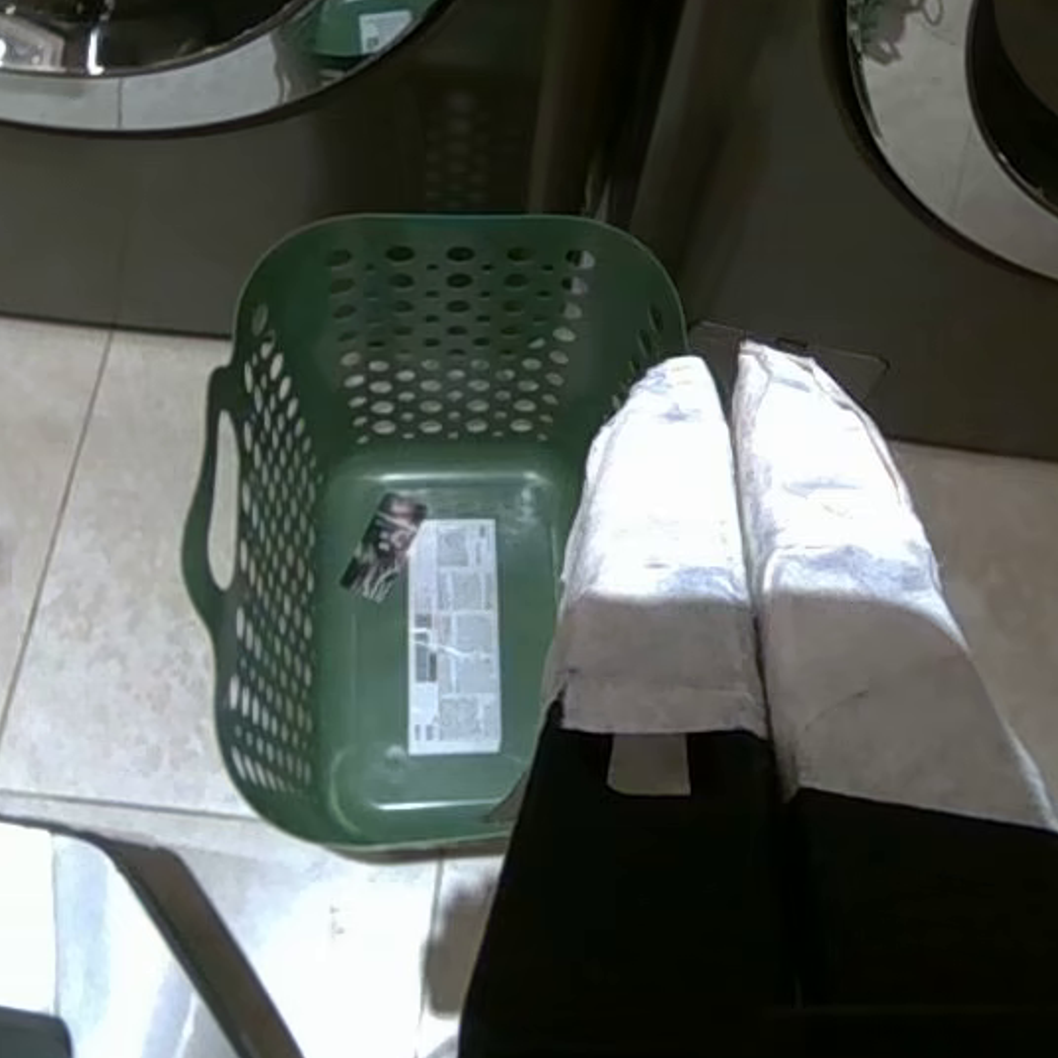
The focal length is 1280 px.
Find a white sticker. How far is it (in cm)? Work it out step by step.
Position in the image: (454, 632)
Edge pixels: (453, 520), (453, 755)
Span in the image = 755 - 520 = 235 px
Actual span: about 19.1 cm
Distance = focal length * actual span / span in the image = 1280 * 19.1 / 235 = 104.0 cm
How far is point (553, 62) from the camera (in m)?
0.779
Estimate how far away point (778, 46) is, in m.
0.711
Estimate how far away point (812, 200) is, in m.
0.832
